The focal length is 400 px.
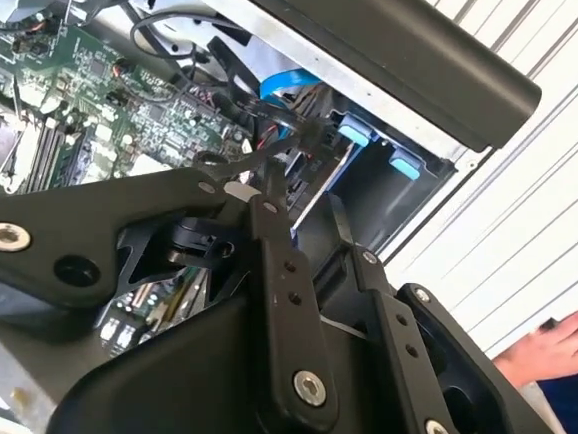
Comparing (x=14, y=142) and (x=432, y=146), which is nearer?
(x=432, y=146)

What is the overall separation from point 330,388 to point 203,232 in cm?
5.3

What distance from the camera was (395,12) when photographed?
162 millimetres

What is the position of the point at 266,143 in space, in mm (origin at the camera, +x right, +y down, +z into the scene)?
(-16, -53, 286)

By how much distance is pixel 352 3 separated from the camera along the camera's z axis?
0.160m

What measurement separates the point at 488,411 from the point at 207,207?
0.267ft

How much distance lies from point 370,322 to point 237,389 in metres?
0.040

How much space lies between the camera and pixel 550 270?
1.370ft

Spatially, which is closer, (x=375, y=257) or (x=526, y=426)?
(x=526, y=426)

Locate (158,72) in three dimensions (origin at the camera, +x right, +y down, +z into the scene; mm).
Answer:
(-112, -124, 335)

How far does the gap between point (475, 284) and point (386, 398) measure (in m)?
0.407

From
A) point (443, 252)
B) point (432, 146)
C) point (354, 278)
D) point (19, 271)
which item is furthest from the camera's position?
point (443, 252)

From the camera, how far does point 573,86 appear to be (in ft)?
1.059

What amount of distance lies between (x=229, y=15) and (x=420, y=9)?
0.265ft

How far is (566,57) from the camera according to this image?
313 millimetres

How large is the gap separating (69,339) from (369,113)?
16.9 centimetres

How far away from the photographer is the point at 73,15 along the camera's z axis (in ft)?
0.601

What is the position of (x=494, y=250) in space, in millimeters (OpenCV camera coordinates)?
(213, 35, 411)

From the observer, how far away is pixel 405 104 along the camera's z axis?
0.589 ft

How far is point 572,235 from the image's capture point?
1.289ft

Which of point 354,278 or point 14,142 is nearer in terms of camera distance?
point 354,278

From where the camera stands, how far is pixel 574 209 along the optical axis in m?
0.378

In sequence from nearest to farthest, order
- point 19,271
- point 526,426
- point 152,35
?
point 19,271, point 526,426, point 152,35
